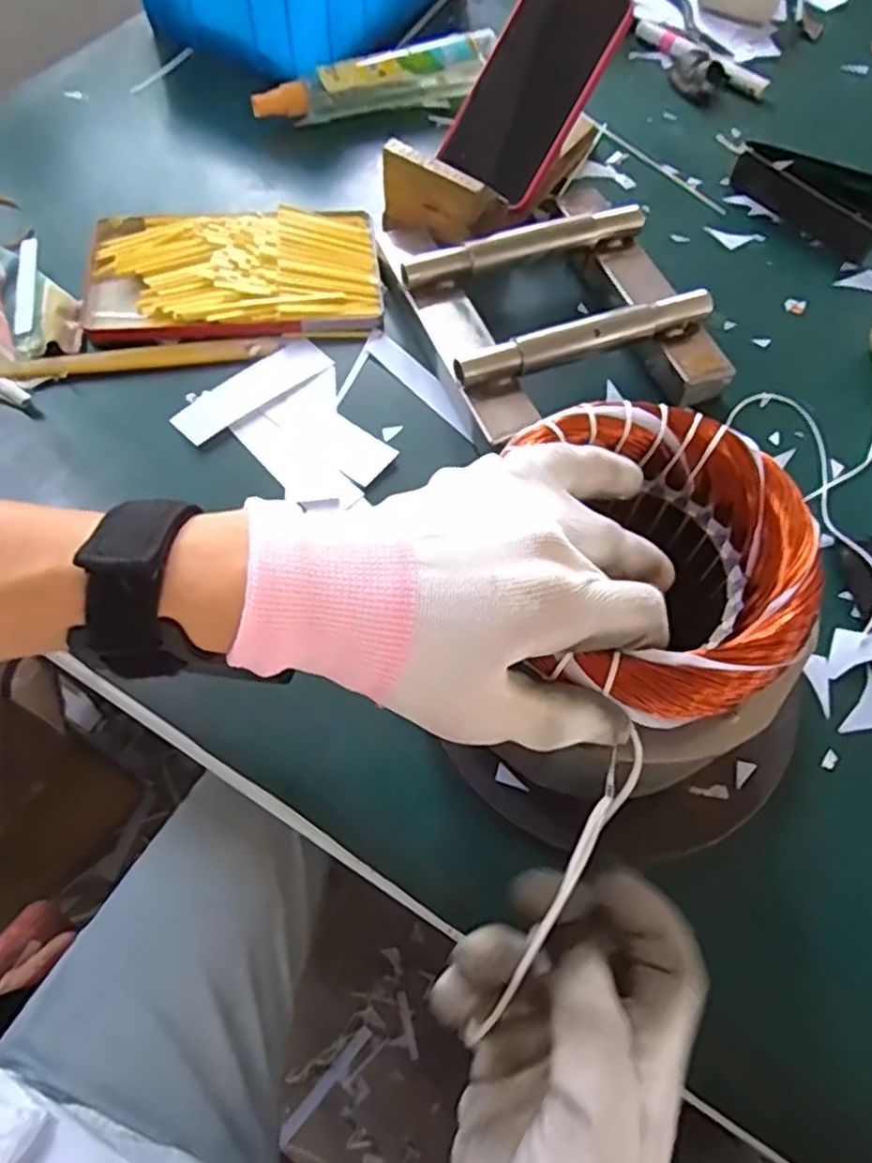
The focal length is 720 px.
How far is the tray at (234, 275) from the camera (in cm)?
50.8
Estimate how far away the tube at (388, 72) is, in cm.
61.5
